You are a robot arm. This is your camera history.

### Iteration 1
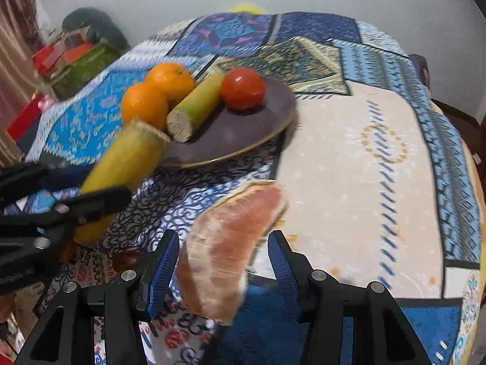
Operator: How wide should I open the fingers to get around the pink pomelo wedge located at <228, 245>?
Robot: Roughly 1.8 in.

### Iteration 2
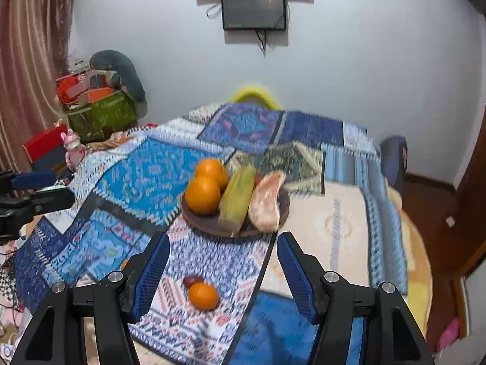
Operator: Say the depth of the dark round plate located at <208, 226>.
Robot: Roughly 12.6 in from the viewpoint.
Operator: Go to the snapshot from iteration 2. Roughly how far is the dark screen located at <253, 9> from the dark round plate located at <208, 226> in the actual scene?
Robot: Around 49.7 in, point to point.
